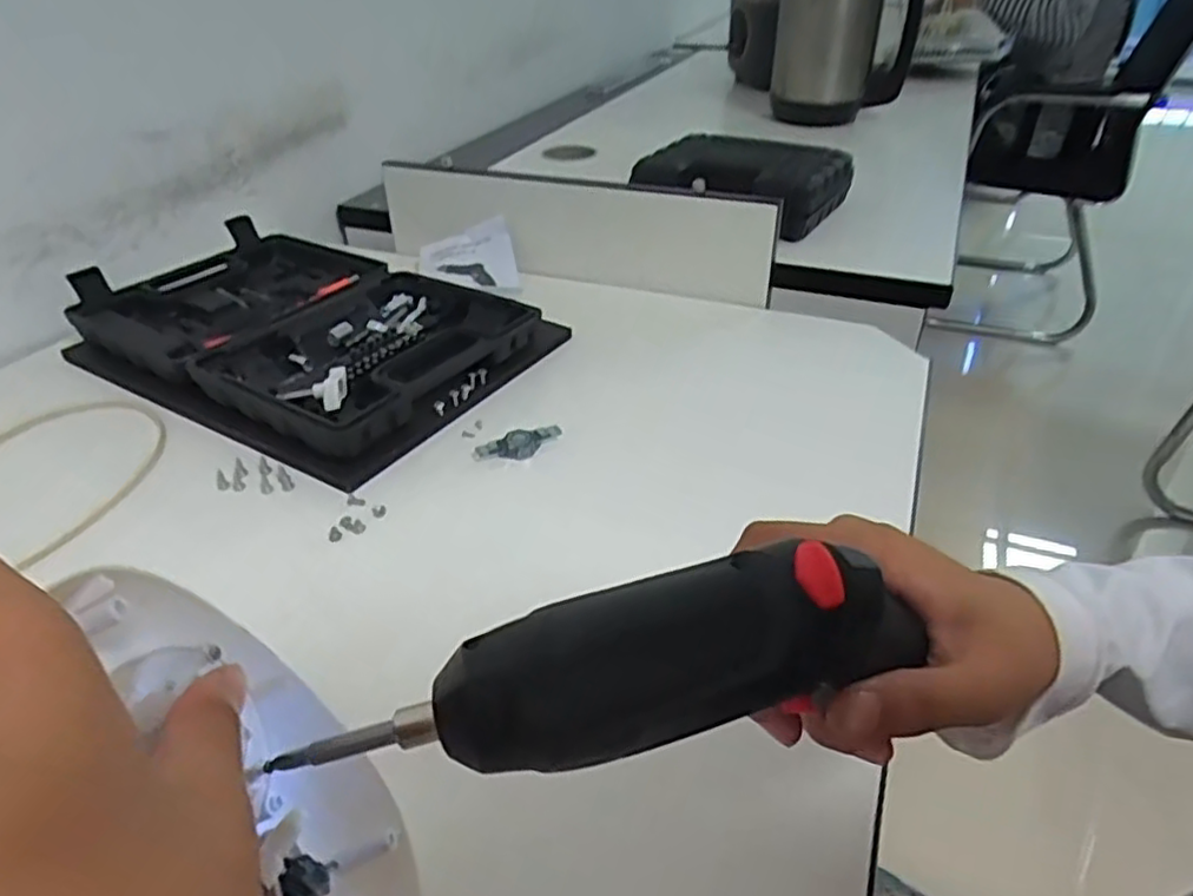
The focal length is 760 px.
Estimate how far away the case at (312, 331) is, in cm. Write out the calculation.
Opposite edges: (67, 276), (476, 405)
Physical size: about 35.1 cm
Size in pixels = sqrt((476 - 67)^2 + (405 - 276)^2) = 429 px
Distance = focal length * physical size / size in pixels = 760 * 35.1 / 429 = 62.2 cm
